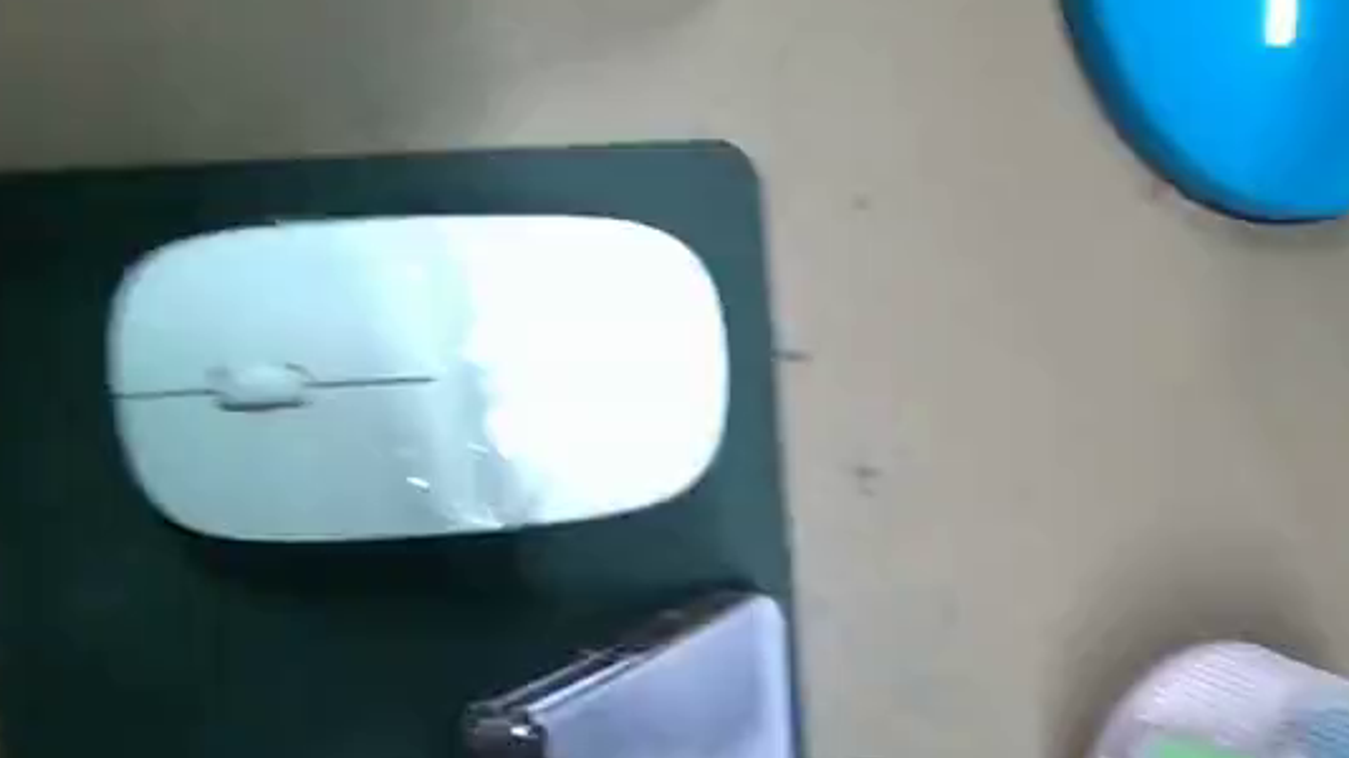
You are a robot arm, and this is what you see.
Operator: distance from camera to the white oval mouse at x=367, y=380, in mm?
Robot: I'd estimate 173 mm.
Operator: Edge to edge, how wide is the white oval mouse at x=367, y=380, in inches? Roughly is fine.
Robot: That'd be about 2 in.
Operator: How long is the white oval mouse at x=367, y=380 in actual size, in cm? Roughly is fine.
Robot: I make the white oval mouse at x=367, y=380 about 11 cm.
